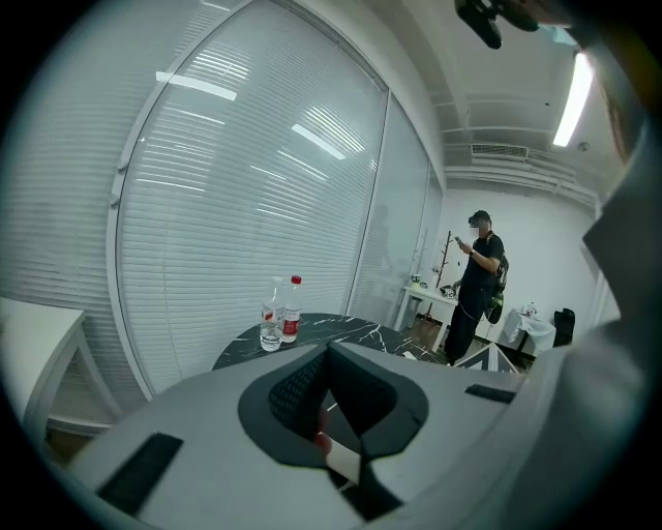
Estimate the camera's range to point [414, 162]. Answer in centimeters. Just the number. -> 123.0
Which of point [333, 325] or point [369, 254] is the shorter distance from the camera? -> point [333, 325]
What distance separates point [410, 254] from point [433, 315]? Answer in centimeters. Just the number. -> 178.9
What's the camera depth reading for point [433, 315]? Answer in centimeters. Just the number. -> 253.4
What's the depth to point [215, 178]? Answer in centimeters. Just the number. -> 39.3
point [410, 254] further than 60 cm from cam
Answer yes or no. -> Yes.
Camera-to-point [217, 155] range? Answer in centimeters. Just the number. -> 37.2
